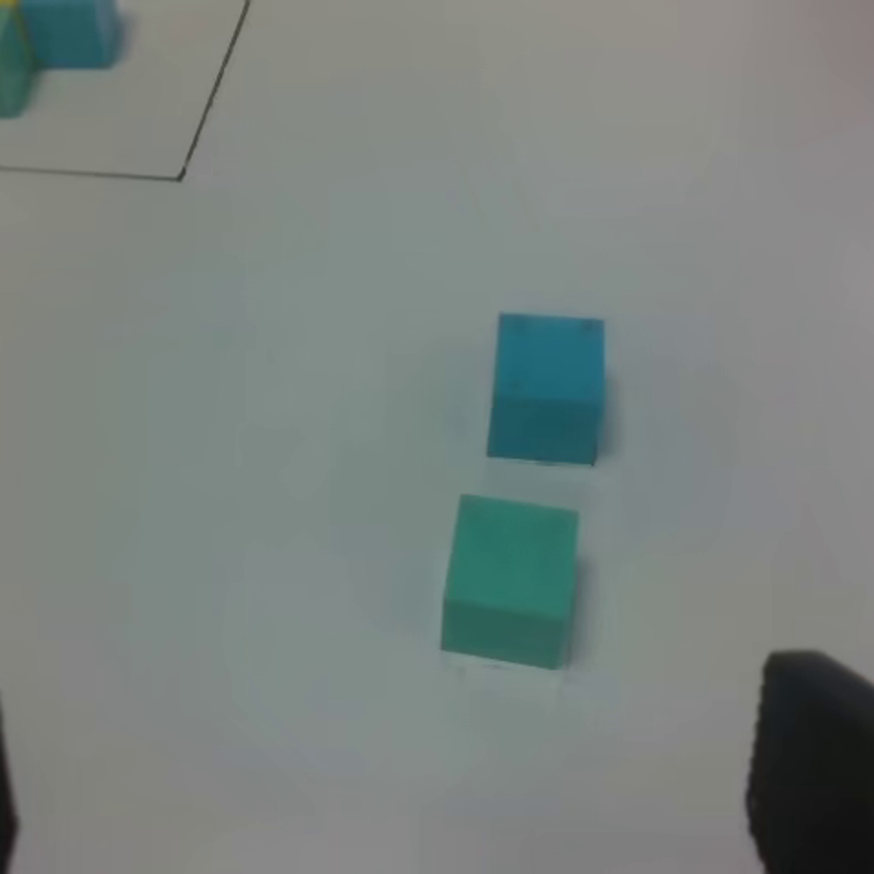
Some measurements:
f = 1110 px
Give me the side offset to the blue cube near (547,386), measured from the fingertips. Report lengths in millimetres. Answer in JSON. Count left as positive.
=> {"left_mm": -83}
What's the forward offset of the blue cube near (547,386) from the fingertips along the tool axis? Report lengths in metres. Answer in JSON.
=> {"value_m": 0.276}
